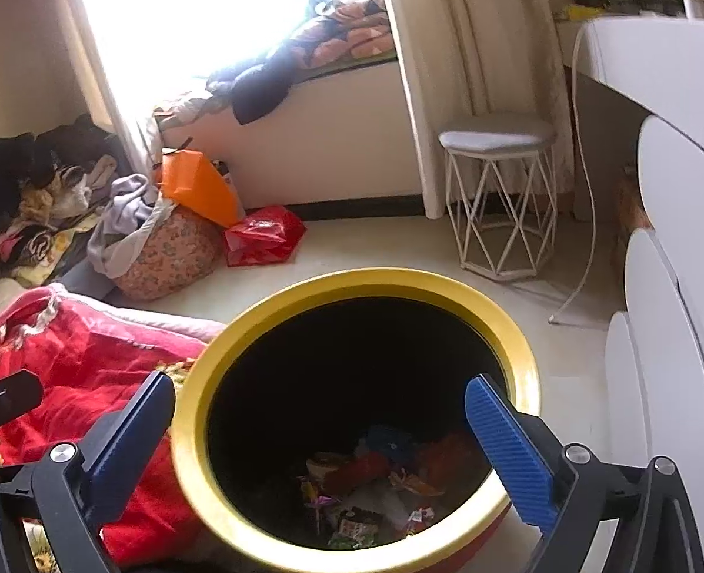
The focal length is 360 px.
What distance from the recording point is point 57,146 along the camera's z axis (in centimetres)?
128.6

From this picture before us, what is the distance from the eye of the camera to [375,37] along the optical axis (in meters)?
1.03

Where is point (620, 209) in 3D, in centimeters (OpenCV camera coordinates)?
(77.5, -20.9, 80.6)

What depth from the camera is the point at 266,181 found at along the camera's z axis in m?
1.60

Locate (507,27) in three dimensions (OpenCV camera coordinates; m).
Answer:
(0.492, -0.769, 0.807)

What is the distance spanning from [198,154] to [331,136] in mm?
583

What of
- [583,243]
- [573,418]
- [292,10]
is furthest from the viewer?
[292,10]

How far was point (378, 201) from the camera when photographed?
149.9 centimetres

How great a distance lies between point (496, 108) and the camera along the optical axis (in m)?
1.00

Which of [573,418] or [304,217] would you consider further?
[304,217]

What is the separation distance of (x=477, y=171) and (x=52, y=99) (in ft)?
9.15

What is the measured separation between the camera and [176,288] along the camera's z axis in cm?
145.2

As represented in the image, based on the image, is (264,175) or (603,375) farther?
(264,175)

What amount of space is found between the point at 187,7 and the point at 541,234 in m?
2.11

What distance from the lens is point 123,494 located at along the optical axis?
66mm

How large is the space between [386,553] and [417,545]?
1.6 cm

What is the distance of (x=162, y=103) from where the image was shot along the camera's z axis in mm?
1584

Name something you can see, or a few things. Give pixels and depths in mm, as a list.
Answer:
- floor (370, 244): 1391 mm
- red bag (264, 235): 1453 mm
- trash bin (200, 450): 218 mm
